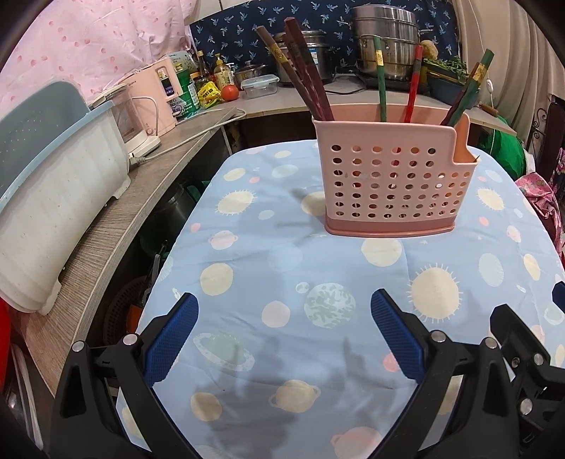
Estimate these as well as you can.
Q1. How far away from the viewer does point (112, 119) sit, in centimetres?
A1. 27.1 centimetres

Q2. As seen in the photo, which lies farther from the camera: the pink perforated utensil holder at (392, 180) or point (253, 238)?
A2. point (253, 238)

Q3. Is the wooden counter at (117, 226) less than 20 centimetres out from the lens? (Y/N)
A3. N

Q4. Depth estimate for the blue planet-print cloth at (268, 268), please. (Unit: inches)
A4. 10.0 inches

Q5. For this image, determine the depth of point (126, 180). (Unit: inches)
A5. 13.9 inches

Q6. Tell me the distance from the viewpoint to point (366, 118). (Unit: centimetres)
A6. 20.6 centimetres

